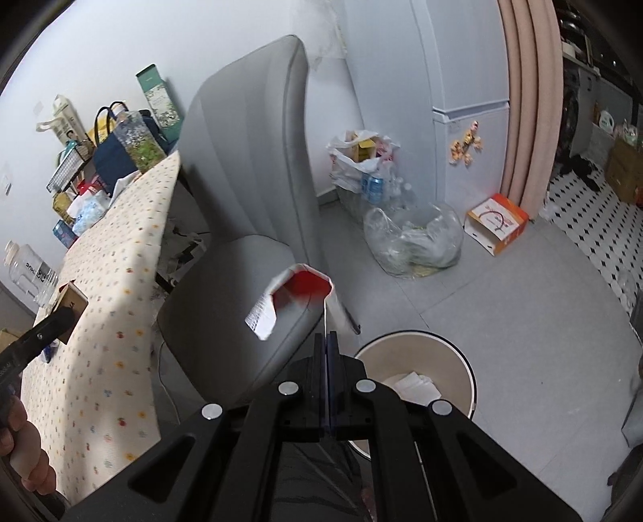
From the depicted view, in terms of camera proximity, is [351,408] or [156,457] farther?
[351,408]

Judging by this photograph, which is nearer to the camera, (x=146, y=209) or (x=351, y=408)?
(x=351, y=408)

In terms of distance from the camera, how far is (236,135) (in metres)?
0.457

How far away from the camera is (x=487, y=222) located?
84.8 centimetres

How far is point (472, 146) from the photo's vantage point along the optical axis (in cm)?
66.6

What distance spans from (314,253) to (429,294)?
2.095ft

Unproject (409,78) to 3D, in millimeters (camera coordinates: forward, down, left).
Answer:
(562, -630, -279)

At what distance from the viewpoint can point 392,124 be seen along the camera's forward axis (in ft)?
2.700

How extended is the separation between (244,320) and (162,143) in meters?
0.613

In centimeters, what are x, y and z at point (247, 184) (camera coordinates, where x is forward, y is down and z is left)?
(54.0, -21.6, 17.5)

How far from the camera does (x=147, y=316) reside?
0.223 meters

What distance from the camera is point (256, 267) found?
58.3 centimetres

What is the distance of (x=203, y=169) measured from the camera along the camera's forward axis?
0.539 m

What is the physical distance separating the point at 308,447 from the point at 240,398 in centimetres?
19.7

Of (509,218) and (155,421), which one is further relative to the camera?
(509,218)

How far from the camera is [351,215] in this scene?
122.3cm

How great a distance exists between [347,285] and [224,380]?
66.4cm

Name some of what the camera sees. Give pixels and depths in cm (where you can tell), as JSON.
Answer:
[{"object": "torn red-and-white wrapper", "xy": [309, 282]}, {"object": "round bin", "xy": [454, 361], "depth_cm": 37.0}]
